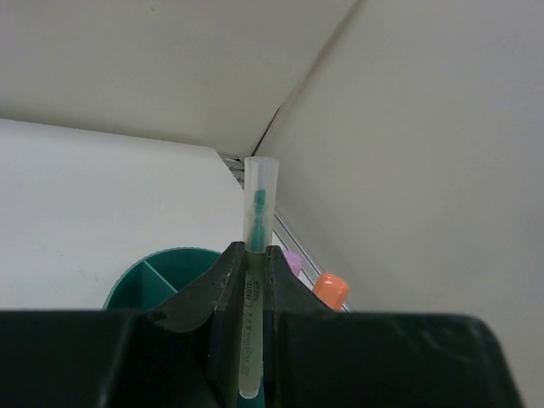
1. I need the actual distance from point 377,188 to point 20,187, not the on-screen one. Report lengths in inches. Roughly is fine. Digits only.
18
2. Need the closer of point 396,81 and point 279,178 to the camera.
point 396,81
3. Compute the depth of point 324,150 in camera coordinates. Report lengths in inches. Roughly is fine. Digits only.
23
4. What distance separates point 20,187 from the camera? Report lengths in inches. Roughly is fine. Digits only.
13
